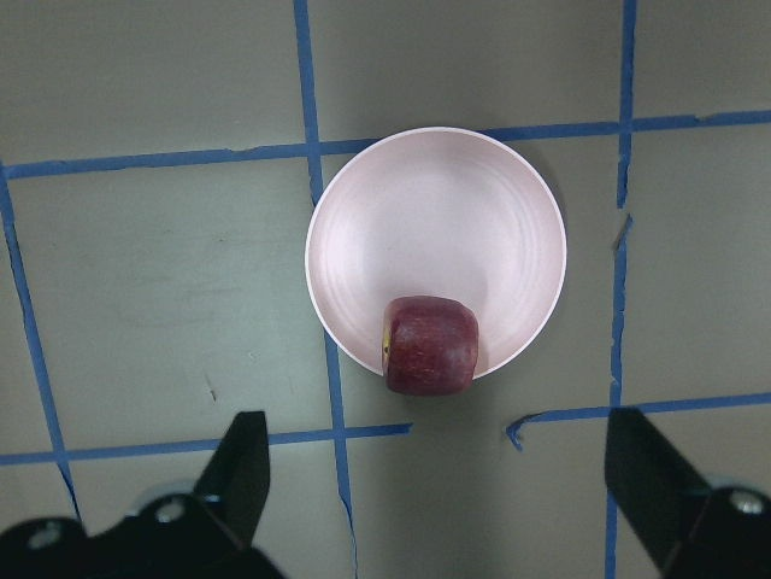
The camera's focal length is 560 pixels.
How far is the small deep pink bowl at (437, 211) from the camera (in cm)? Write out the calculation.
Physical size ~ 19.7 cm
Opposite edges: (306, 246), (565, 256)
Size in pixels = sqrt((565 - 306)**2 + (256 - 246)**2) = 259 px
Depth = focal length * physical size / size in pixels = 560 * 19.7 / 259 = 42.6 cm
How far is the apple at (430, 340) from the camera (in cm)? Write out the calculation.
Physical size ~ 7.1 cm
Opposite edges: (430, 296), (430, 395)
Size in pixels = 395 - 296 = 99 px
Depth = focal length * physical size / size in pixels = 560 * 7.1 / 99 = 40.2 cm
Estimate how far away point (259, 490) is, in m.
0.136
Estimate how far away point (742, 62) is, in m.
0.426
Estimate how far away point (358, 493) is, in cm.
50.3
